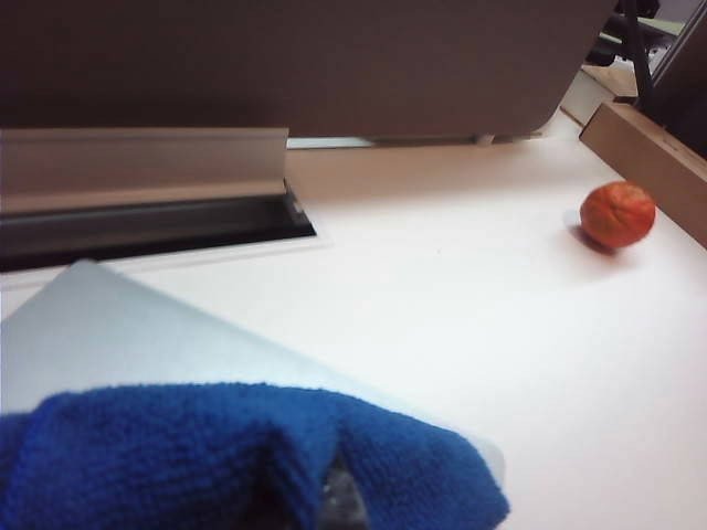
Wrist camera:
the surface at (263, 118) range from camera	50.6 cm
estimated 3D distance, the surface at (162, 244) to the surface at (263, 118)	16.9 cm
the surface at (162, 244) z-depth	42.3 cm
foreground pick, the surface at (486, 434) vs the surface at (171, 154)	The surface at (486, 434)
the surface at (431, 340) depth (from camera)	42.1 cm
the surface at (441, 352) → the surface at (486, 434) length	7.4 cm
less depth (the surface at (322, 139) vs the surface at (441, 352))	The surface at (441, 352)
the surface at (171, 154) → the surface at (322, 139) length	20.6 cm
